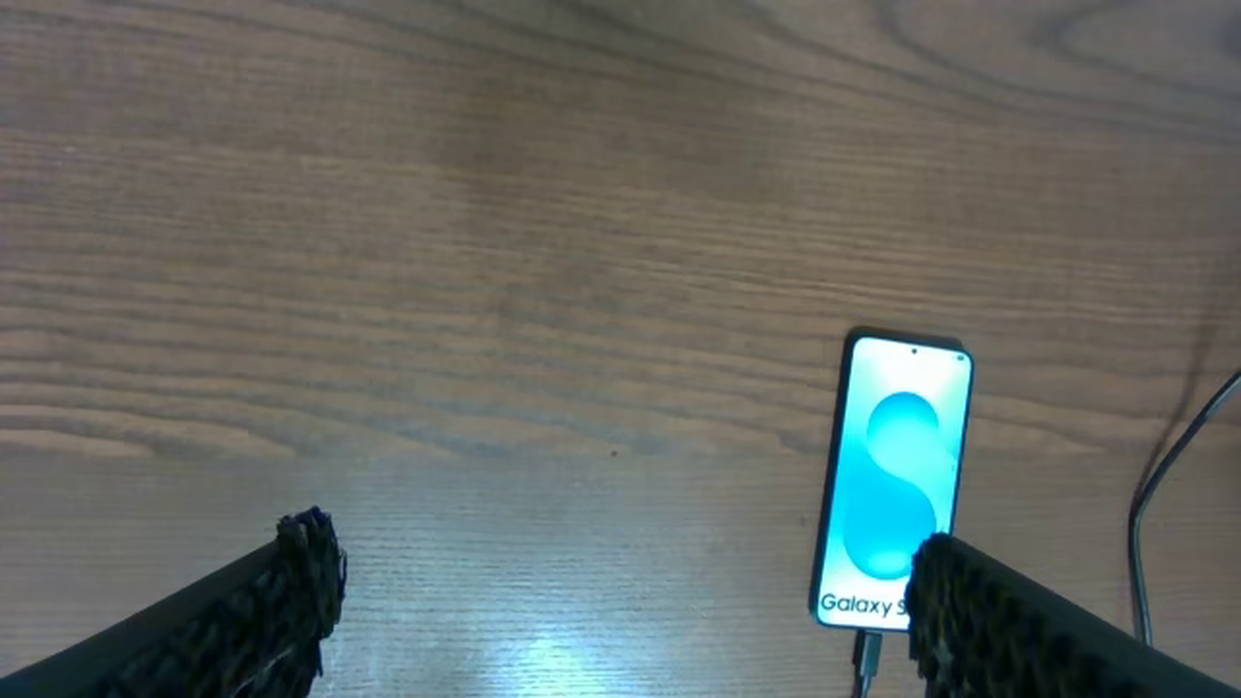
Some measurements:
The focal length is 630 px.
From the camera, how far is the phone in cm? Round it.
34cm
Check the length of the phone. (in cm) Round it.
16cm
